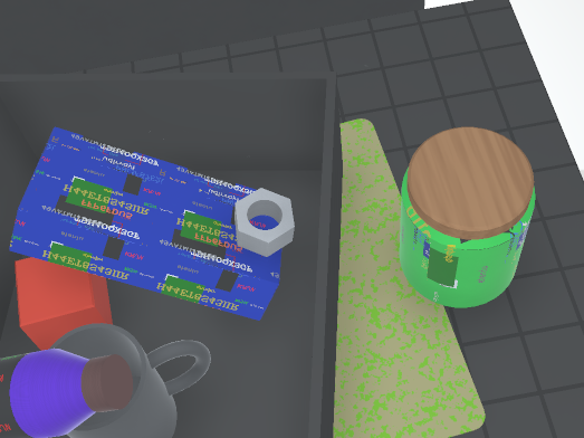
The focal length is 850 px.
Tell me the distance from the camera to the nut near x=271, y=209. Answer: approx. 598 mm
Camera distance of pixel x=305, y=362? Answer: approx. 616 mm
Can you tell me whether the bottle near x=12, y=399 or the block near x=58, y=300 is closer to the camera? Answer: the bottle
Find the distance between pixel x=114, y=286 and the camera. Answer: approx. 661 mm
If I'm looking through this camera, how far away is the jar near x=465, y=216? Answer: approx. 536 mm
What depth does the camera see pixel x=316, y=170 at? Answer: approx. 699 mm
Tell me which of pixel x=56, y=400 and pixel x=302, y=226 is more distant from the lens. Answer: pixel x=302, y=226
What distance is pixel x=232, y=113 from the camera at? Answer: approx. 639 mm
